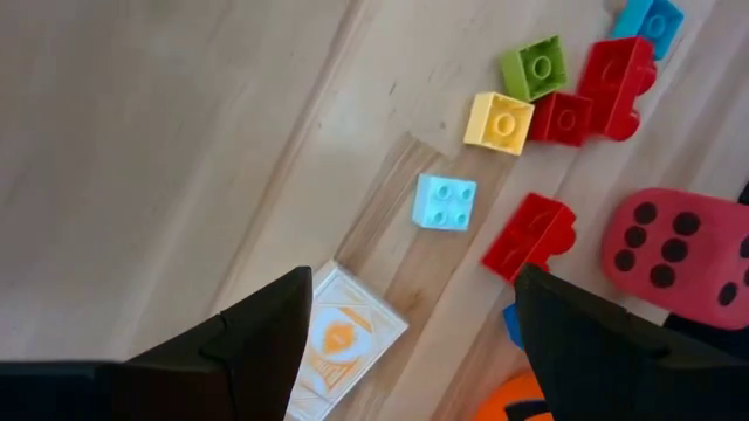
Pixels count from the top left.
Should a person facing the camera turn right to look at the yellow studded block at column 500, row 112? no
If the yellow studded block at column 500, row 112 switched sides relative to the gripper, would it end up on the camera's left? yes
